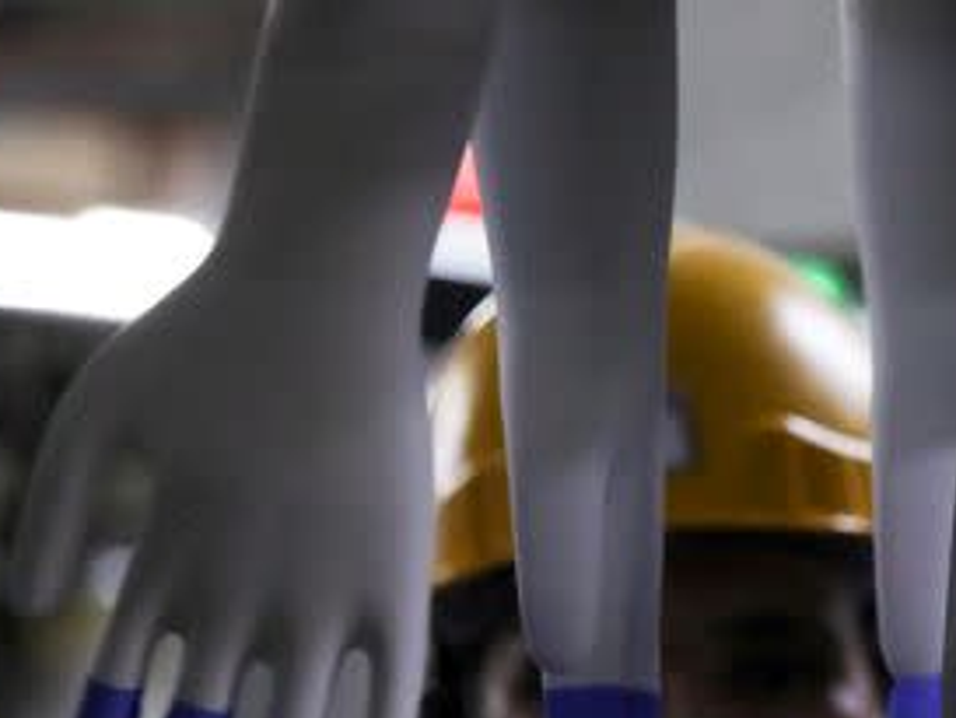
<question>What's the camera's distance to the yellow hard hat? Roughly is fine.</question>
<answer>about 2.7 meters</answer>
